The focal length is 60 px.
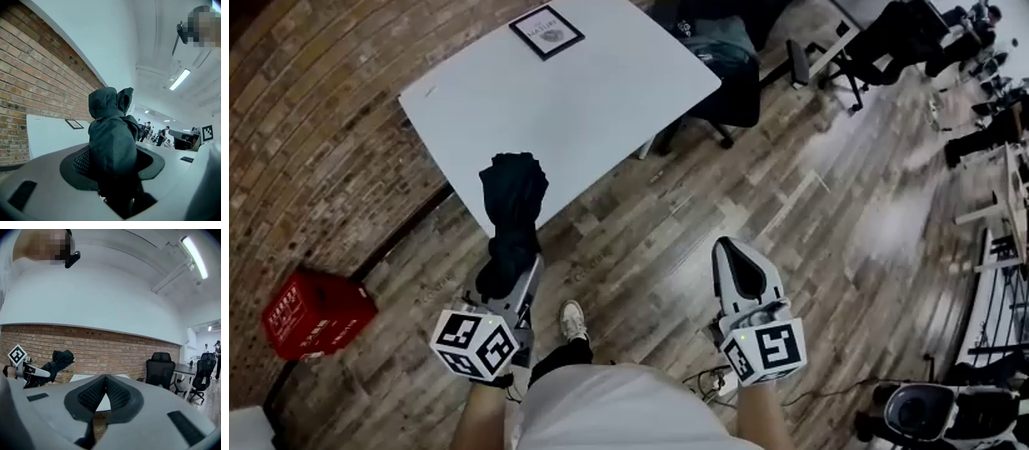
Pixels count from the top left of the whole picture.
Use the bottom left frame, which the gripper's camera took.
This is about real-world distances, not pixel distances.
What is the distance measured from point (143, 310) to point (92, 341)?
42.85 inches

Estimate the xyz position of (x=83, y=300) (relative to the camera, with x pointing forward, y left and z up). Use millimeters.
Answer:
(816, 382, 564)

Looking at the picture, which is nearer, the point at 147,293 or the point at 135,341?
the point at 135,341

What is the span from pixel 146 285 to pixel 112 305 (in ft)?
4.52

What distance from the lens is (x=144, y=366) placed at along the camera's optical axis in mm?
1138

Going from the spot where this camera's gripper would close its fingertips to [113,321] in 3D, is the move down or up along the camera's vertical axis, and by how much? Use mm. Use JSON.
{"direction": "up", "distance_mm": 317}

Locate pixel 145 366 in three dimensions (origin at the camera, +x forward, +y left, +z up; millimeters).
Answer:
(1145, -683, -523)

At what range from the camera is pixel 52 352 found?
725mm

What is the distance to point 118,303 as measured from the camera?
0.98 metres

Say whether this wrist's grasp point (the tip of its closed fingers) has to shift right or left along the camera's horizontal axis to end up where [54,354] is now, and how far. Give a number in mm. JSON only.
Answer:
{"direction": "left", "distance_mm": 248}

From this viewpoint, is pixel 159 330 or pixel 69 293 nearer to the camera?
pixel 69 293

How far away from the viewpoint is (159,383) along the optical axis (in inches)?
31.75

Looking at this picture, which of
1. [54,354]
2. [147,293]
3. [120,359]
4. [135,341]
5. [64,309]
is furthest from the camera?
[147,293]

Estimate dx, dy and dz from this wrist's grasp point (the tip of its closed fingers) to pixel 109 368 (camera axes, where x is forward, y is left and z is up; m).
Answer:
(0.834, 0.009, -0.380)

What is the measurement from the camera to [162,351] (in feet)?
4.45

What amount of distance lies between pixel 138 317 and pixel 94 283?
96.6 cm

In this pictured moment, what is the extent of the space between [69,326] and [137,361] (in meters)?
1.27

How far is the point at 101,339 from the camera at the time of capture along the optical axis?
960mm

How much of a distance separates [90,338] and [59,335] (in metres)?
0.46

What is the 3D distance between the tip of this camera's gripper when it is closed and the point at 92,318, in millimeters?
829

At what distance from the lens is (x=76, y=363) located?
2.664ft

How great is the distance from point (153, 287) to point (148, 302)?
2.080 ft

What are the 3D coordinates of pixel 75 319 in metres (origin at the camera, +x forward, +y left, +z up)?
(0.757, 0.450, 0.255)

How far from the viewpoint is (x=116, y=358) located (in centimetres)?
99.5

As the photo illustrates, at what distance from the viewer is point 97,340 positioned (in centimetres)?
94.2

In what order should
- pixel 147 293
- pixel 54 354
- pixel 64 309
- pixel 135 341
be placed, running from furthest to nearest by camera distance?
pixel 147 293 → pixel 135 341 → pixel 64 309 → pixel 54 354
